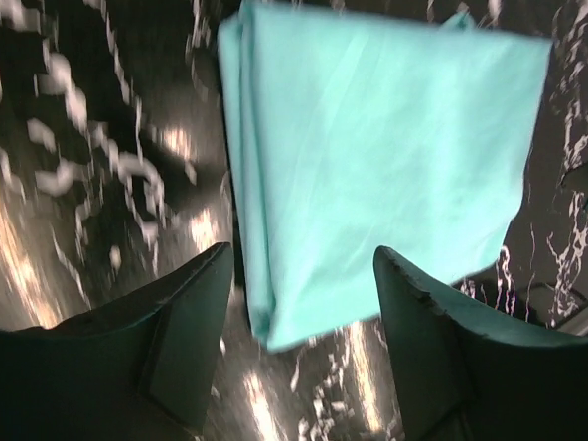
1. Which way, and how far, should the hand shift sideways to be centered on the cloth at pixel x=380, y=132?
right: 45 mm
2. What advance is still needed to bring the fingertips level with the cloth?
about 102 mm
